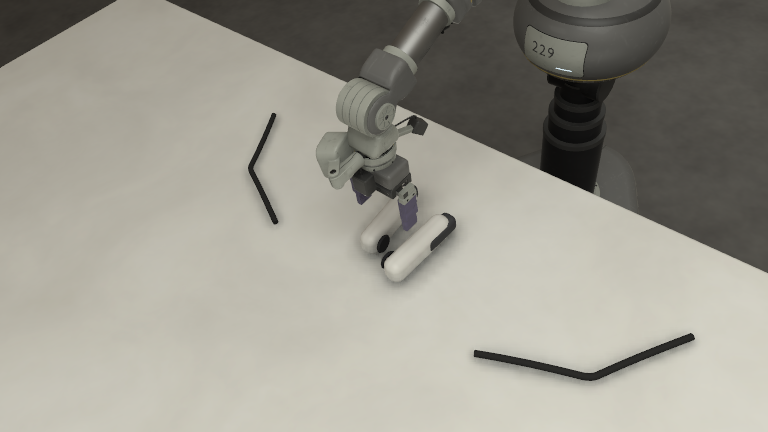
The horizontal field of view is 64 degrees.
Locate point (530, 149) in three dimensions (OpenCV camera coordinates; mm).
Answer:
(558, -253, 2334)

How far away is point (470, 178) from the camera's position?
1.270 m

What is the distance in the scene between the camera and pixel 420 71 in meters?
2.736

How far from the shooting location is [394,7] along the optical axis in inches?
122.27

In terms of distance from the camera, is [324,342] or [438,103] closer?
[324,342]

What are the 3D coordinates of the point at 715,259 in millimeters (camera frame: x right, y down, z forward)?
(579, 76, 1070)

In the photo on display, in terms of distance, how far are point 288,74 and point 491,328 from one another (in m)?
0.894

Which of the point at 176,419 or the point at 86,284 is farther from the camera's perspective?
the point at 86,284

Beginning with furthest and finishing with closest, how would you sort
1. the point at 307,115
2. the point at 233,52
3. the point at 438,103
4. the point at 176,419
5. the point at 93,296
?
the point at 438,103, the point at 233,52, the point at 307,115, the point at 93,296, the point at 176,419

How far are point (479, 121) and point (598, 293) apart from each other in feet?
4.945

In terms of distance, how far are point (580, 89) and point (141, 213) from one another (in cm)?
105.9

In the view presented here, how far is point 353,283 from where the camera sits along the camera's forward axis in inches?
44.79

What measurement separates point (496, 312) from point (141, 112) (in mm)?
1052

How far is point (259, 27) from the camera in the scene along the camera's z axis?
10.336ft

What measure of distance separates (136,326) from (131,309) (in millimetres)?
44

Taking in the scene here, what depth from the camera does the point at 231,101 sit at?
5.076 feet

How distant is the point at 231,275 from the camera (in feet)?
3.895

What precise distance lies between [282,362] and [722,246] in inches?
60.86

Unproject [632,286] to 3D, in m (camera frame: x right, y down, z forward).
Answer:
(0.429, 0.122, 1.057)

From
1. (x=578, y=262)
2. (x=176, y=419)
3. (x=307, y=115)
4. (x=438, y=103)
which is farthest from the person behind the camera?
(x=438, y=103)

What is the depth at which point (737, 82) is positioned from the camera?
2.424 m

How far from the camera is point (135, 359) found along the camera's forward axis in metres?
1.093

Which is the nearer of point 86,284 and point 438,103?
point 86,284
